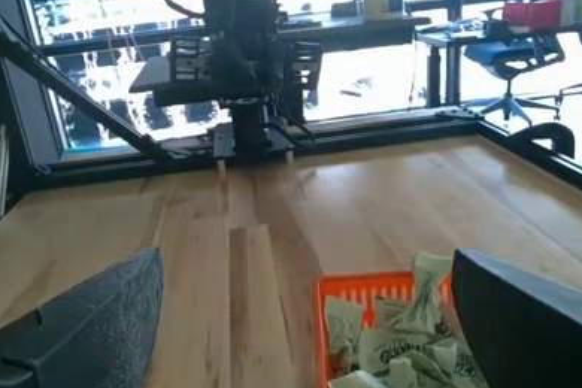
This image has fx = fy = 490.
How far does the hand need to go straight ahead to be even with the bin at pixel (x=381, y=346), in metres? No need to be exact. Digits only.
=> 0.15
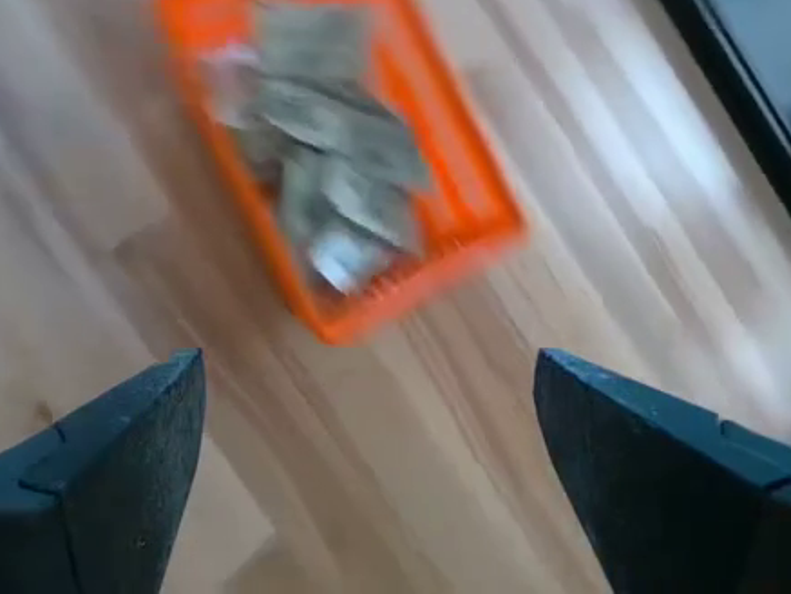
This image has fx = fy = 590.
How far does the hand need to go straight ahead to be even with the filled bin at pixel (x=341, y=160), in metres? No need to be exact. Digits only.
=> 0.17
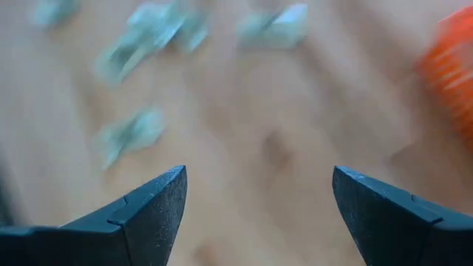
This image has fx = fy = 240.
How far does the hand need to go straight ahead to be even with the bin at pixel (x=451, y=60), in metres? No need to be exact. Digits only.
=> 0.08
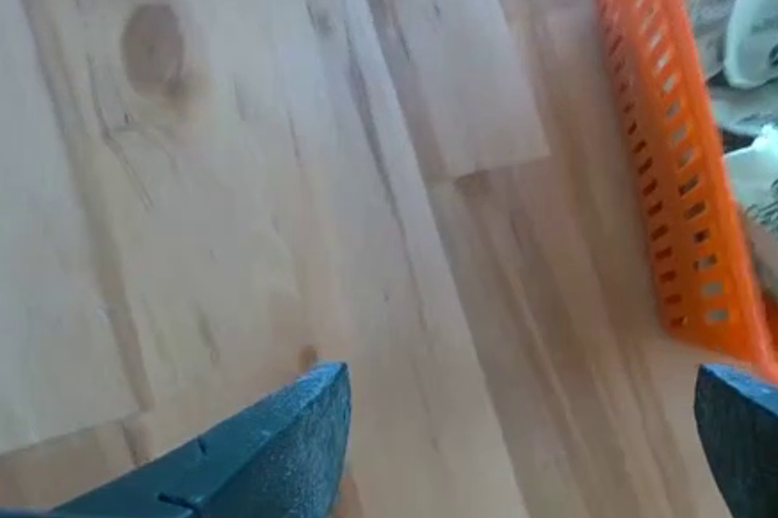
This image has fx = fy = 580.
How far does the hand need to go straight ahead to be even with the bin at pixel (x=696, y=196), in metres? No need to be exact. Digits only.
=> 0.05
